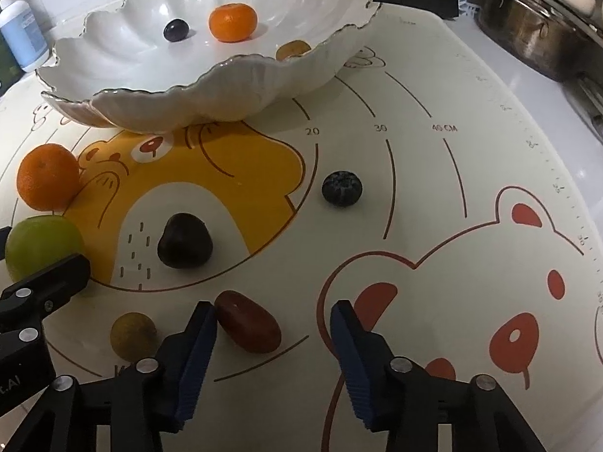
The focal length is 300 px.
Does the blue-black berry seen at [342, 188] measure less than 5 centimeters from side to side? yes
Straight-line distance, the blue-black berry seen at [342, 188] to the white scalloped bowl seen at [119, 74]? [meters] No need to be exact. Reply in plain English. The vector from the blue-black berry seen at [342, 188] to the white scalloped bowl seen at [119, 74] has a length of 0.24 meters.
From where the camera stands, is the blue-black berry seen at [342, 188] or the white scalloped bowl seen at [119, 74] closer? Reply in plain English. Depth-wise, of the blue-black berry seen at [342, 188] and the white scalloped bowl seen at [119, 74], the nearer is the blue-black berry.
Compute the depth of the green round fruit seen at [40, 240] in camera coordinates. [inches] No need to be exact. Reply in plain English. The distance from the camera to the green round fruit seen at [40, 240] is 4 inches.
